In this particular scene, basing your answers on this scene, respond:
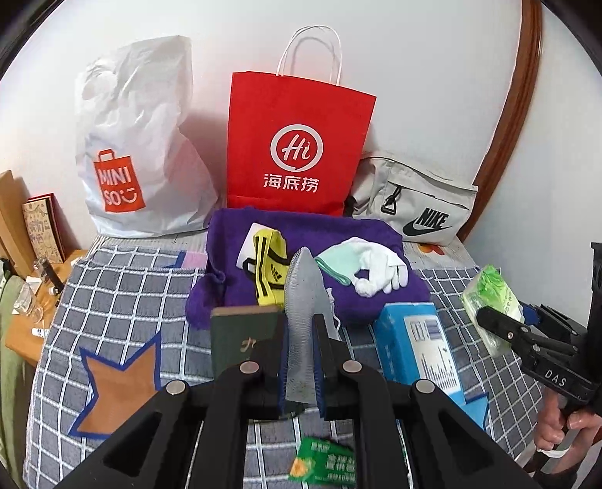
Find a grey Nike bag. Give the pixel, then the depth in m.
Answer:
[414,205], 0.451 m

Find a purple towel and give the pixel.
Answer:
(313, 228)

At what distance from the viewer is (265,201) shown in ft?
1.41

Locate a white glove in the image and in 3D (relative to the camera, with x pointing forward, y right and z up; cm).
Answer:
(379, 272), at (37.0, 12.8, -4.4)

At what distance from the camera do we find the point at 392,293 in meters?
0.37

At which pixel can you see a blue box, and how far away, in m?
(418, 347), 0.243 m

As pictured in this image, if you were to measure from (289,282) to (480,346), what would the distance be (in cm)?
41.3

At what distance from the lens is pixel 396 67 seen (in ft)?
1.23

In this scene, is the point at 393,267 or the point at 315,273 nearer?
the point at 315,273

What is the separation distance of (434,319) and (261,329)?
9.05 inches

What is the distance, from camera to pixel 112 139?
215 millimetres

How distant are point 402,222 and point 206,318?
414 millimetres

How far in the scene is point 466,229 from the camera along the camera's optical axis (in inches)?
26.49

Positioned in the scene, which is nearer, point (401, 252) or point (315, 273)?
point (315, 273)

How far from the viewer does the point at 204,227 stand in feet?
1.31

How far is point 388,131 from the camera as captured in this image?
480mm

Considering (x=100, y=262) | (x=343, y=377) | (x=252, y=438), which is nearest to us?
(x=343, y=377)

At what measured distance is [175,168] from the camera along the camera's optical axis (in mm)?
292

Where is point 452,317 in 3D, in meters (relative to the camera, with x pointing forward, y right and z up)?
(0.348, 0.272, -0.125)

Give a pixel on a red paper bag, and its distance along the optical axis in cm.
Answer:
(298, 146), 36.4 cm

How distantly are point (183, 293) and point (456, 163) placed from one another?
0.73 m

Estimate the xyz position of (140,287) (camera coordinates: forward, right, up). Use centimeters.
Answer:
(29.0, -23.7, -6.0)

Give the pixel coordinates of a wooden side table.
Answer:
(27, 333)
